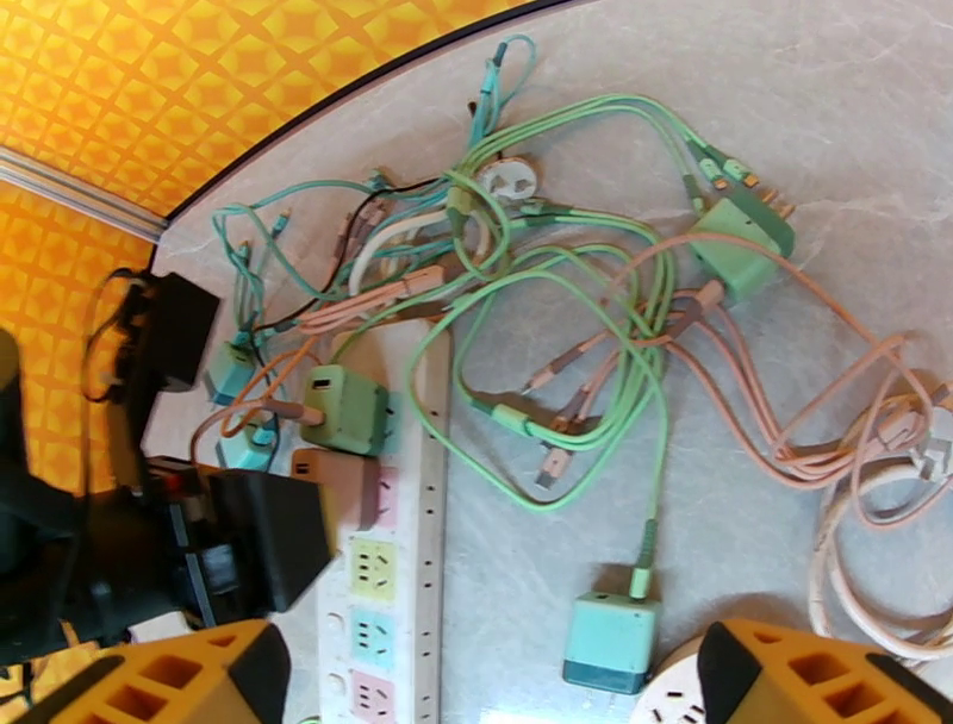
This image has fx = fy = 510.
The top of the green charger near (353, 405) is seventy-three millimetres above the work surface.
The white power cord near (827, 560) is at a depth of one hundred eighty millimetres.
